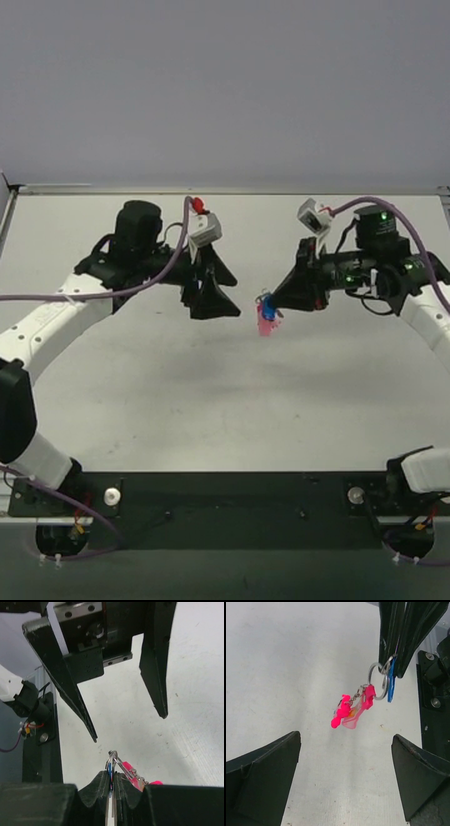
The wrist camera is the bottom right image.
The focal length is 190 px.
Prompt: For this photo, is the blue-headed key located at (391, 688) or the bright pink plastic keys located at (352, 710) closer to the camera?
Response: blue-headed key

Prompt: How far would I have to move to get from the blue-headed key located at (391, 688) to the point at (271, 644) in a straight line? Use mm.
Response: 363

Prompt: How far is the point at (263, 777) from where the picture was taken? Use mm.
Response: 92

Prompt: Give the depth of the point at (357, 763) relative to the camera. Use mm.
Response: 369

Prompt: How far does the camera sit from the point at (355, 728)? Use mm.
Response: 398

